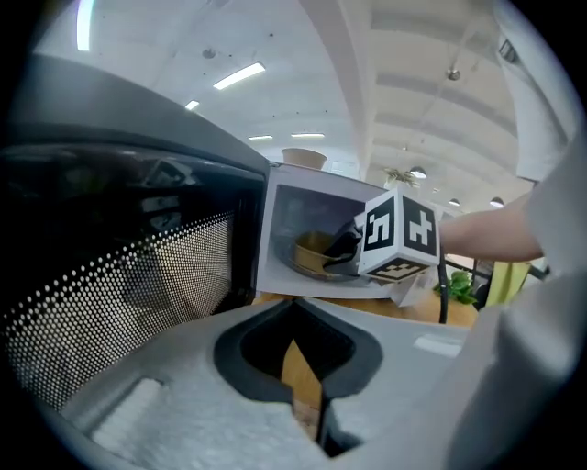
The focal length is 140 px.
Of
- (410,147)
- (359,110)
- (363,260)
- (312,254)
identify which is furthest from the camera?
(410,147)

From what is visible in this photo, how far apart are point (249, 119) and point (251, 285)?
6055 mm

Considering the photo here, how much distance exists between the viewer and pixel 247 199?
0.497 feet

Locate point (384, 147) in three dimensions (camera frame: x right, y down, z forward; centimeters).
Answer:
(331.4, -295.5, 394.7)

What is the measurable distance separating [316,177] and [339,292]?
0.24m

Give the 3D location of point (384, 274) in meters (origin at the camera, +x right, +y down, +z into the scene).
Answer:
(0.105, 0.050, 0.135)

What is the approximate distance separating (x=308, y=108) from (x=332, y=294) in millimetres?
5029

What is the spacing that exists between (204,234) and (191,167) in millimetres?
59

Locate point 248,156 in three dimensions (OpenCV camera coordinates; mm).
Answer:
(-39, -65, 111)

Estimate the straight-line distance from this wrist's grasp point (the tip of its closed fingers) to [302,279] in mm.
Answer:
172

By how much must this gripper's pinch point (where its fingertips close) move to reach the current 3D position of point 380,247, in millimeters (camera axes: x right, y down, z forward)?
(81, -36, 15)

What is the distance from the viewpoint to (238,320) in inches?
2.40

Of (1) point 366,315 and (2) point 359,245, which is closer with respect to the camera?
(1) point 366,315

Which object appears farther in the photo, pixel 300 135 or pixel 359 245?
pixel 300 135

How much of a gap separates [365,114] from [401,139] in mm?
3325

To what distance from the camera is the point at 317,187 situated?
203 mm

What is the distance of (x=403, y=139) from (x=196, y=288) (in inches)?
217.40

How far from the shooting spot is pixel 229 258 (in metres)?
0.15

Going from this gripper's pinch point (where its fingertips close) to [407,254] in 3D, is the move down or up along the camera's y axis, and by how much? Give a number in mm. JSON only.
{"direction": "up", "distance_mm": 32}

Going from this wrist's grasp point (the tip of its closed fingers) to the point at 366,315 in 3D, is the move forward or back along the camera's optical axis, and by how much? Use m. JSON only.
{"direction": "back", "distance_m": 0.046}

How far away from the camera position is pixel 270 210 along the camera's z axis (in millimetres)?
207

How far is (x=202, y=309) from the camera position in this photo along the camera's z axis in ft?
0.36

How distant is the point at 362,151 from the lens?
103.76 inches

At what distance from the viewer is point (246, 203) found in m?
0.15

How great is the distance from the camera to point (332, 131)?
407.8cm

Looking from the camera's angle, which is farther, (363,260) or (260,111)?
(260,111)

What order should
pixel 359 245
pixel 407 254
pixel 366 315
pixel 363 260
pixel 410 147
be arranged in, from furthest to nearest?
pixel 410 147 → pixel 359 245 → pixel 363 260 → pixel 407 254 → pixel 366 315
